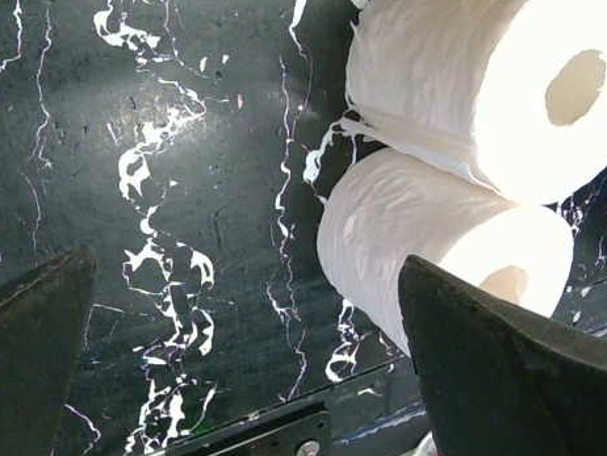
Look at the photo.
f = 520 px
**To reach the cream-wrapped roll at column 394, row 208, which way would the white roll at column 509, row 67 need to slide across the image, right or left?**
left

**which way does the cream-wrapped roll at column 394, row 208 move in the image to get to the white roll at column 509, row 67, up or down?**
up

